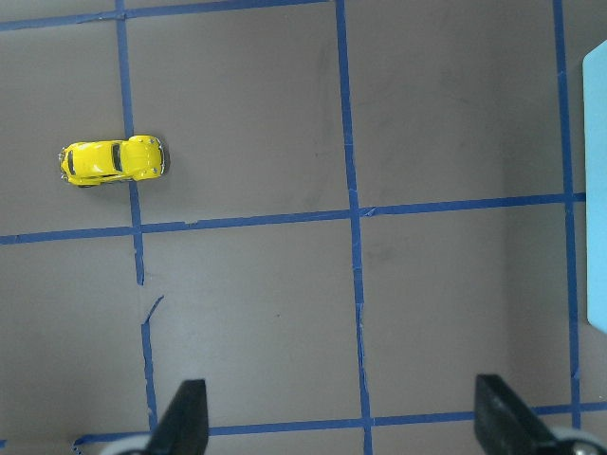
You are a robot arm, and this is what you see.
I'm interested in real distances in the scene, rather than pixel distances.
[INFO] the point at [210, 352] to the point at [82, 214] dist: 21.4 cm
[INFO] the point at [437, 409] to the point at [24, 251] dist: 51.0 cm
[INFO] the point at [536, 48] to the point at [256, 212] dist: 35.8 cm
[INFO] the point at [536, 48] camera range: 48.0 cm
[INFO] lens-to-point at [589, 322] distance: 49.4 cm
